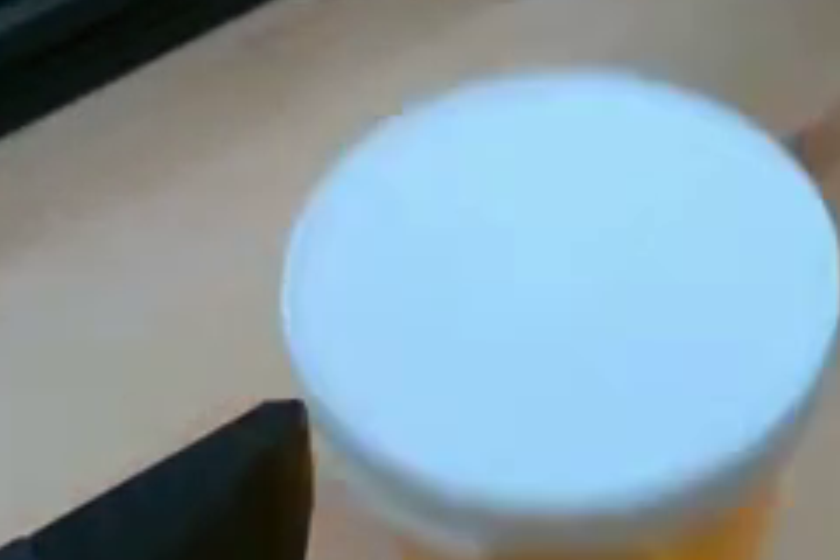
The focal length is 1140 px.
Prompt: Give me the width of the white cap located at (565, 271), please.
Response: The real-world width of the white cap located at (565, 271) is close to 1.7 in.

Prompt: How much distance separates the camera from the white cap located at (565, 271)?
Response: Looking through the camera, the white cap located at (565, 271) is about 3.7 in away.

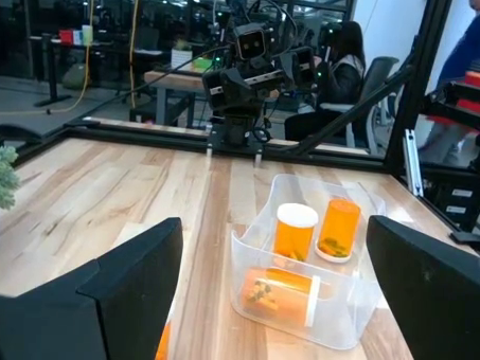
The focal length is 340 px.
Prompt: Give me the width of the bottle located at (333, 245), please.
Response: The real-world width of the bottle located at (333, 245) is close to 1.5 in.

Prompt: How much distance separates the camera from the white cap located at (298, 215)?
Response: Looking through the camera, the white cap located at (298, 215) is about 15.2 in away.

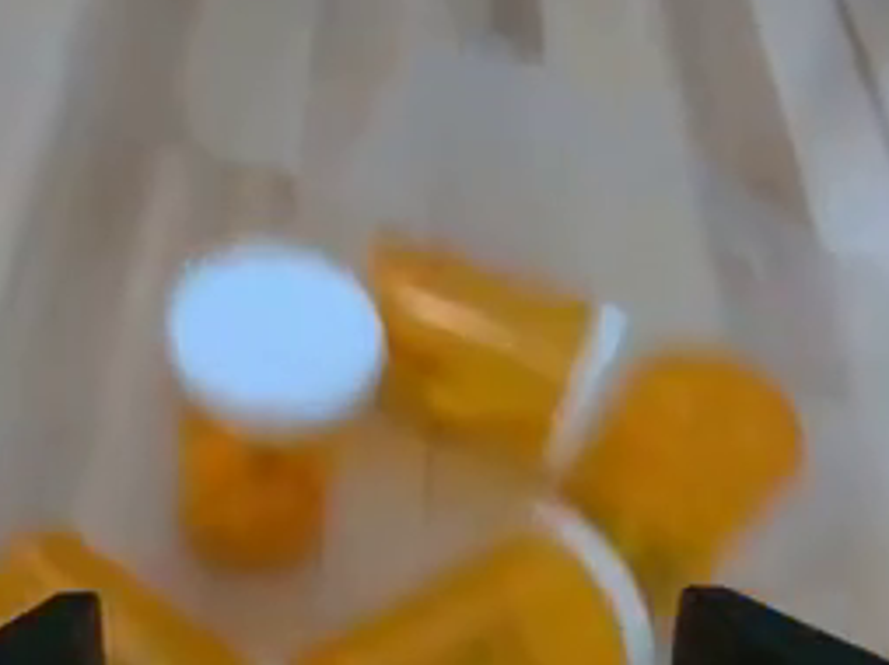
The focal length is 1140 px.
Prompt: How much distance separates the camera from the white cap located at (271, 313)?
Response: Looking through the camera, the white cap located at (271, 313) is about 9.5 in away.

